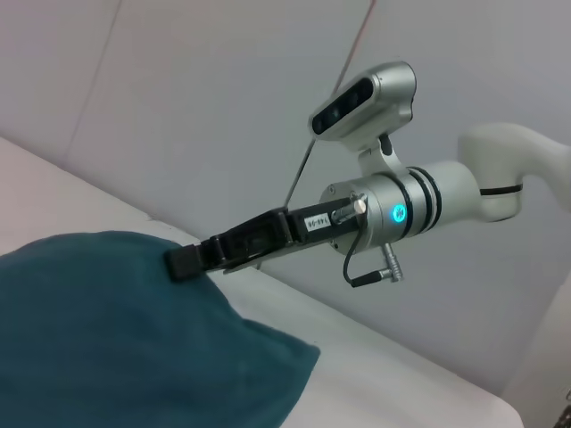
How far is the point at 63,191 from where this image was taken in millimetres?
813

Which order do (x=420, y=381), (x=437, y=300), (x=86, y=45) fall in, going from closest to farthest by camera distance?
(x=420, y=381) → (x=437, y=300) → (x=86, y=45)

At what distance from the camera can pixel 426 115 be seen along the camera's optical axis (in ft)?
2.556

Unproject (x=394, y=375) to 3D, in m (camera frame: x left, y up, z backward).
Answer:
(-0.141, -0.194, -0.668)

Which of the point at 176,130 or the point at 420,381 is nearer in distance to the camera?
the point at 420,381

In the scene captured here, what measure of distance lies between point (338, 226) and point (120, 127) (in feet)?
1.947

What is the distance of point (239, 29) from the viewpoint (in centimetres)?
84.1

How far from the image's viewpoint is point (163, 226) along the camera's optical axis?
85.2 cm

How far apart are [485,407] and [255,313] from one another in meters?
0.316

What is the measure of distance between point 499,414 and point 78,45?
0.840 meters

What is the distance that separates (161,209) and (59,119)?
23.9 cm

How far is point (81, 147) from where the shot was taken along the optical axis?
926 millimetres

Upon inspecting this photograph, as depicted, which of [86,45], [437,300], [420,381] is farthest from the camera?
[86,45]

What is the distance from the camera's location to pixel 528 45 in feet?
2.421

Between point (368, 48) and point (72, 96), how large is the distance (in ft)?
1.626

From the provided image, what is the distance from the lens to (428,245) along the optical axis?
0.791m

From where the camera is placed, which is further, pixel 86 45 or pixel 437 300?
pixel 86 45

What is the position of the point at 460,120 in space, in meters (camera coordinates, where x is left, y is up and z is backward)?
(-0.254, 0.136, -0.767)

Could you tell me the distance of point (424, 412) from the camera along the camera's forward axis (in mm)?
601

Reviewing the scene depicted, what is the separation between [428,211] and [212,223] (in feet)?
1.561

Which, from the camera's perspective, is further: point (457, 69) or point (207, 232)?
point (207, 232)

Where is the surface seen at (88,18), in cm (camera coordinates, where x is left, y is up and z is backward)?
(31.4, 32.9, -90.5)

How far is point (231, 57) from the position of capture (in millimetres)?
848
